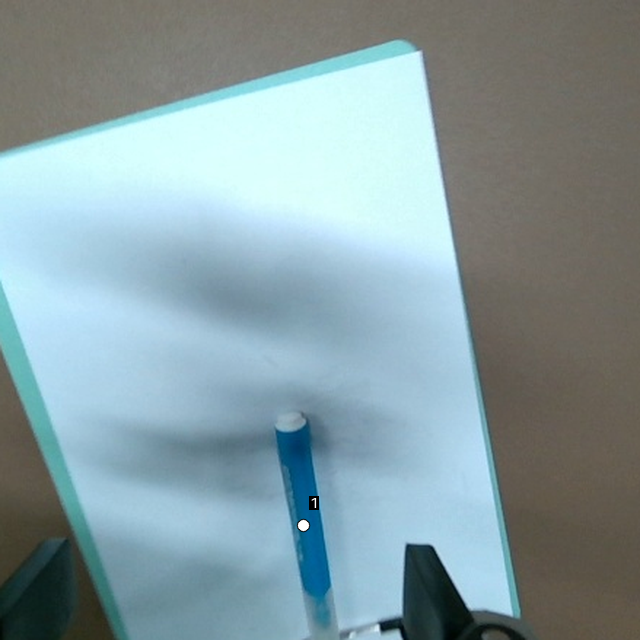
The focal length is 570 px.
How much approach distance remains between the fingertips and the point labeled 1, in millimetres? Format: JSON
{"result_mm": 117}
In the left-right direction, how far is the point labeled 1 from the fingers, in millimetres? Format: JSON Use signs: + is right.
{"right_mm": 24}
